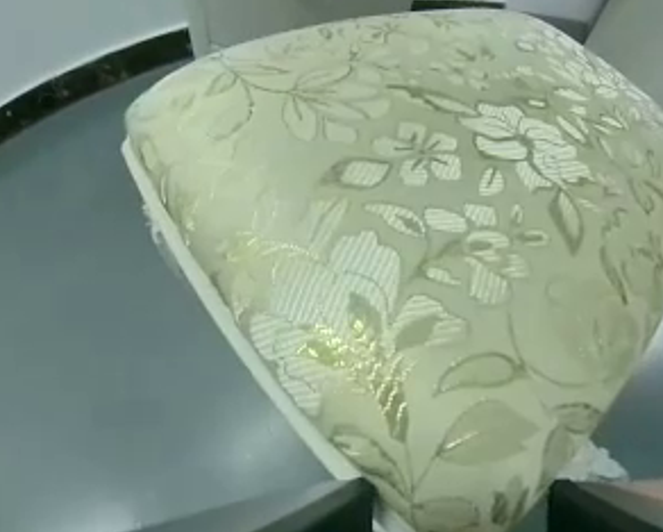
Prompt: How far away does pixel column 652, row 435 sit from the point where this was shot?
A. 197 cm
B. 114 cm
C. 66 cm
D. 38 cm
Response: D

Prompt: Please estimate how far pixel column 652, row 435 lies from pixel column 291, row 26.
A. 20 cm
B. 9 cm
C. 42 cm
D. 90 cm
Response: D

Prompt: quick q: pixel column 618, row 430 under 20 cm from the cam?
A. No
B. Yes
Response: A

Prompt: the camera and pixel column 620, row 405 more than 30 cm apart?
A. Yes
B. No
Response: A

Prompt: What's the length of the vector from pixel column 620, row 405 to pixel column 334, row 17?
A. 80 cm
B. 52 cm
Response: A

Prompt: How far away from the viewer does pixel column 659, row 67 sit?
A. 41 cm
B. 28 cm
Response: A

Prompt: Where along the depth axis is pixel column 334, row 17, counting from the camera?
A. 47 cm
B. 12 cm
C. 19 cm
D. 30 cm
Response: A

